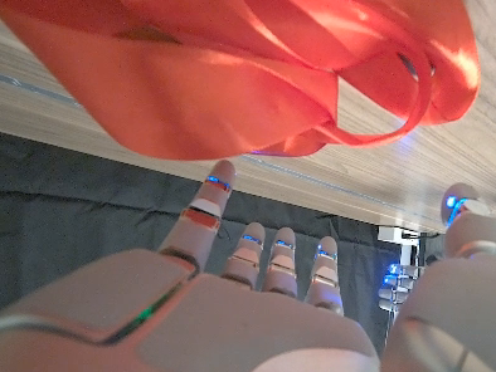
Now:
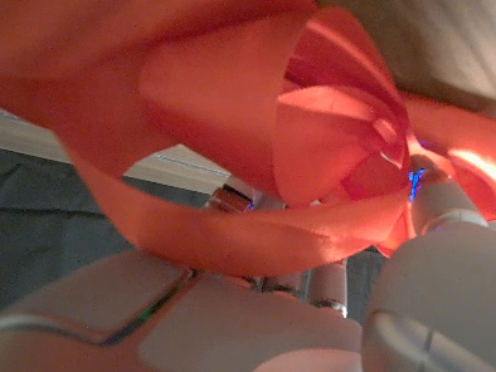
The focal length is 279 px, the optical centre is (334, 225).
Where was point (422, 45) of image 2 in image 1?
out of view
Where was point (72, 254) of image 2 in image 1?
[34, 239]
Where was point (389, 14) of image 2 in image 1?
out of view
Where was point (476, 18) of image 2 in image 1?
out of view
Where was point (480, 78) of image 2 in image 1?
out of view
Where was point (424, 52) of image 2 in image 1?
out of view
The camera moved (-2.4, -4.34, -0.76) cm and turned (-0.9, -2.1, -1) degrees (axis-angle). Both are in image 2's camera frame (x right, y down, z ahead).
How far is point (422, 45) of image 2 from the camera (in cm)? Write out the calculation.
Match in image 1: out of view, so can't triangulate
Depth ≈ 8.3 cm
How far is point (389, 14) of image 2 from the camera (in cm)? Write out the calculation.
Match in image 1: out of view, so can't triangulate
Depth ≈ 7.4 cm
